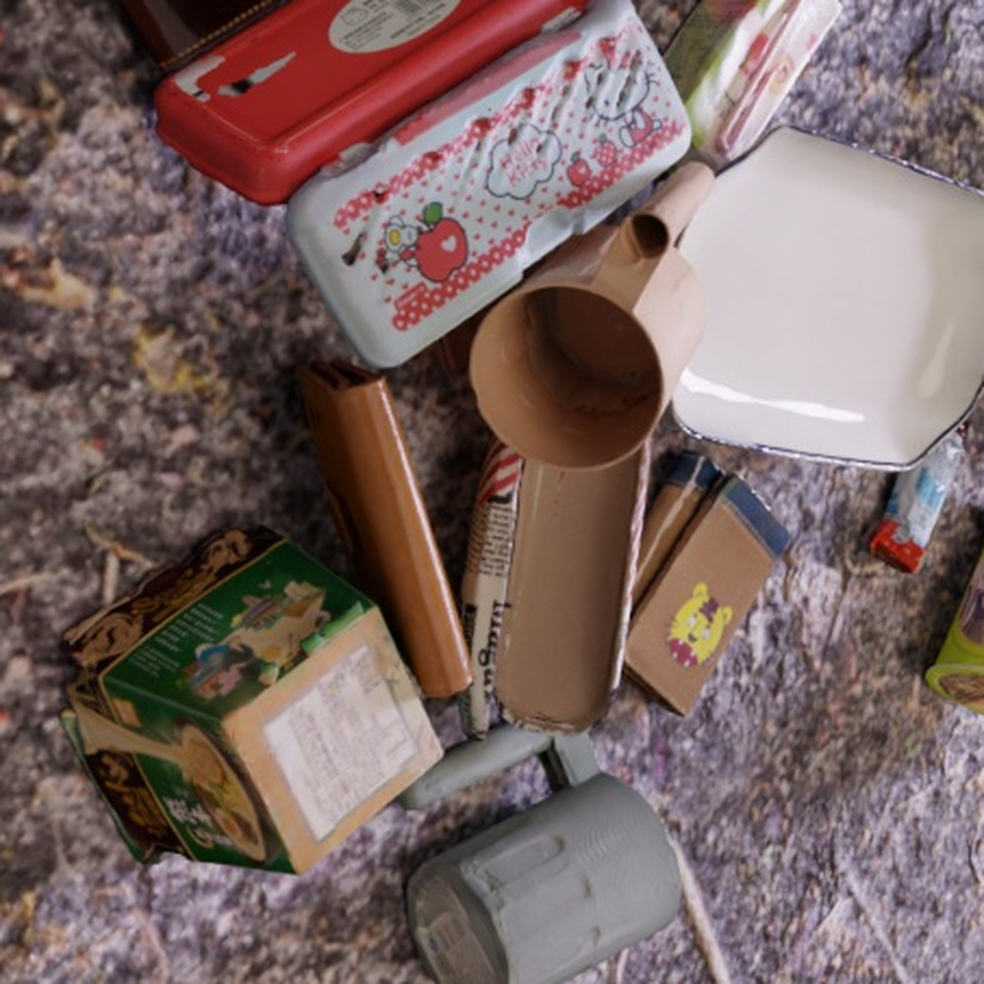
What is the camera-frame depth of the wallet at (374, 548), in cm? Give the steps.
Opposite edges: (331, 360), (439, 699)
Real size across the line of sight ≈ 14.8 cm
Apparent size = √((439 − 331)² + (699 − 360)²) = 356 px
Focal length ≈ 1990 px
Depth = focal length × real size ÷ apparent size = 1990 × 14.8 ÷ 356 = 82.7 cm
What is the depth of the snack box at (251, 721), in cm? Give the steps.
Opposite edges: (106, 806), (387, 622)
Real size across the line of sight ≈ 13.5 cm
Apparent size = √((387 − 106)² + (806 − 622)²) = 336 px
Depth = focal length × real size ÷ apparent size = 1990 × 13.5 ÷ 336 = 80.0 cm
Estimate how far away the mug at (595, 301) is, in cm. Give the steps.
Opposite edges: (468, 379), (714, 183)
Real size across the line of sight ≈ 13.6 cm
Apparent size = √((714 − 468)² + (379 − 183)²) = 315 px
Depth = focal length × real size ÷ apparent size = 1990 × 13.6 ÷ 315 = 85.9 cm
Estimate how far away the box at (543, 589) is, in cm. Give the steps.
Opposite edges: (512, 449), (477, 732)
Real size across the line of sight ≈ 13.1 cm
Apparent size = √((512 − 477)² + (732 − 449)²) = 285 px
Depth = focal length × real size ÷ apparent size = 1990 × 13.1 ÷ 285 = 91.5 cm
